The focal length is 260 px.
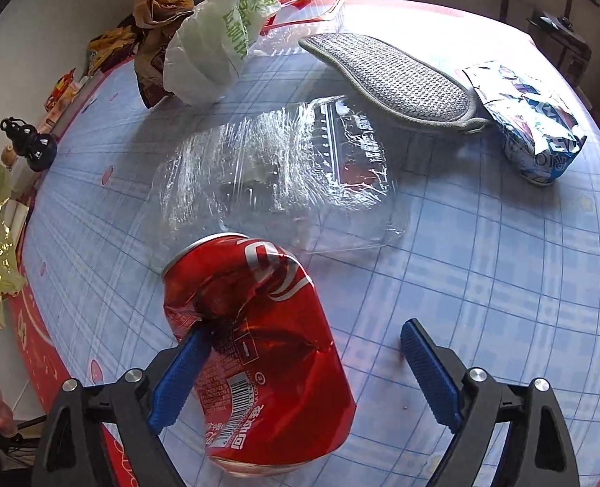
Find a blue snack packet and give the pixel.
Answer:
(528,119)

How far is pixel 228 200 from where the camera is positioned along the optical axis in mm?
141

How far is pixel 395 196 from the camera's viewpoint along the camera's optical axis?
0.139 meters

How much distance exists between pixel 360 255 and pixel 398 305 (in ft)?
0.110

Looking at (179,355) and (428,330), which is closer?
(179,355)

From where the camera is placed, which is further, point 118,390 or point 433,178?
point 433,178

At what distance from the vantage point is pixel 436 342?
109 millimetres

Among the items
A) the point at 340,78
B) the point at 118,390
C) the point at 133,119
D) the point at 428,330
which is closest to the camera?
the point at 118,390

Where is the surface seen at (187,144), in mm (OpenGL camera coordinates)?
(-85, 76, -173)

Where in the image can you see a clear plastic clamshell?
[281,178]

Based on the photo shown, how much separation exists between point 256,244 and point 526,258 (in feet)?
0.480

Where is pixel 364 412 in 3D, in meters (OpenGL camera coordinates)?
(0.032, -0.085, -0.106)

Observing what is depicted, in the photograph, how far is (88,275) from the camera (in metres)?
0.198

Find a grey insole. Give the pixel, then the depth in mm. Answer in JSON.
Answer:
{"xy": [393, 80], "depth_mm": 139}

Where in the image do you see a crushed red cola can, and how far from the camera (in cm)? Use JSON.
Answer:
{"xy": [260, 349], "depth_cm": 9.4}

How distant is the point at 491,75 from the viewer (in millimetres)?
129

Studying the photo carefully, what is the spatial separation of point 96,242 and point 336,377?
0.266 m

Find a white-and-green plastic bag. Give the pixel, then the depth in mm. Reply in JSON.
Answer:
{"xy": [218, 43], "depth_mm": 154}

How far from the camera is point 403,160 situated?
0.483ft

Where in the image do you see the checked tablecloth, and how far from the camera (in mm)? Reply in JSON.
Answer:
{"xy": [494, 266], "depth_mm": 111}

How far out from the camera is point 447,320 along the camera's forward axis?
0.364 ft

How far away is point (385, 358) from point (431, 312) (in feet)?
0.108

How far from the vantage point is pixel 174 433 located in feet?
0.411
